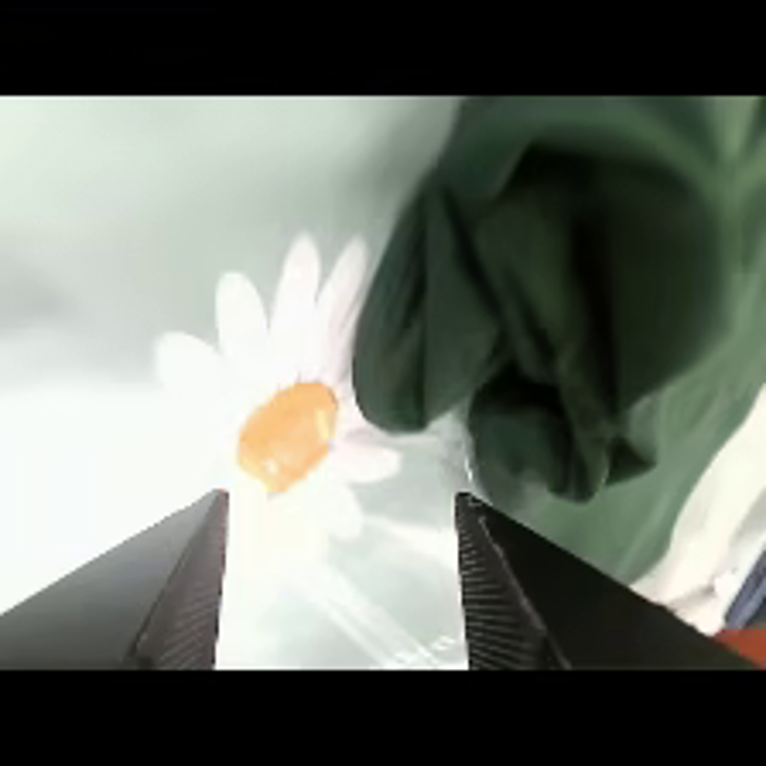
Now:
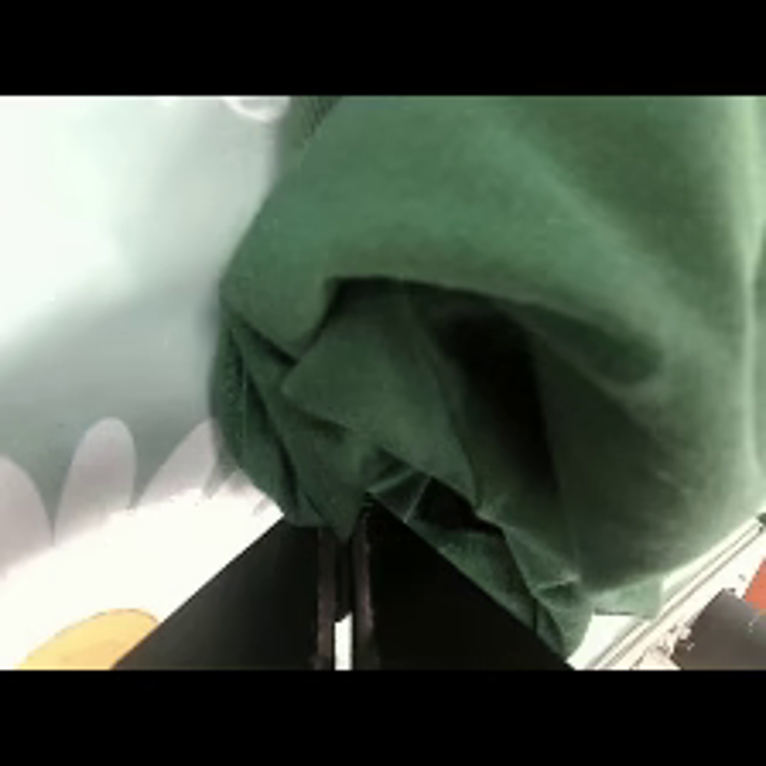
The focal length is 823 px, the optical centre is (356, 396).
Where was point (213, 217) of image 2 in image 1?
[429, 124]
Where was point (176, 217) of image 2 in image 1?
[413, 116]
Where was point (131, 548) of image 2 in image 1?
[334, 347]
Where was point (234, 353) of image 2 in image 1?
[421, 218]
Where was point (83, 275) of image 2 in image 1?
[365, 136]
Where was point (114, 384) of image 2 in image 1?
[359, 216]
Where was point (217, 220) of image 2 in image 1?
[430, 127]
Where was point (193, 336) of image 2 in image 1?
[401, 201]
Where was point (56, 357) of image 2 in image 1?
[340, 184]
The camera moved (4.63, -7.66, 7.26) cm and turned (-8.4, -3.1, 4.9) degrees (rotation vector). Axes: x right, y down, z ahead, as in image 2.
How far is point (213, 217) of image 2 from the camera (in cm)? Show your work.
Match in image 1: (429, 124)
Lens distortion: small
With the camera's turn undone = (429, 124) rotated by (8.4, 3.1, -4.9) degrees = (450, -27)
Shift in y = -27 - 217 = -244 px
Pixels from centre = -27 - 396 = -423 px
Depth = (focal length * move down - pixels from centre * move ahead) / shift = (823 * (-7.66) - (-423) * 7.26) / (-244) = (-6304.18 - (-3070.98)) / (-244) = -3233.2 / (-244) = 13.3 cm
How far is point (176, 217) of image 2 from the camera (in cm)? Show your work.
Match in image 1: (413, 116)
Lens distortion: small
With the camera's turn undone = (413, 116) rotated by (8.4, 3.1, -4.9) degrees = (432, -35)
Shift in x = 432 - 176 = 256 px
Pixels from centre = 432 - 356 = 76 px
Depth = (focal length * move right - pixels from centre * move ahead) / shift = (823 * 4.63 - 76 * 7.26) / 256 = (3810.49 - 551.76) / 256 = 3258.73 / 256 = 12.7 cm
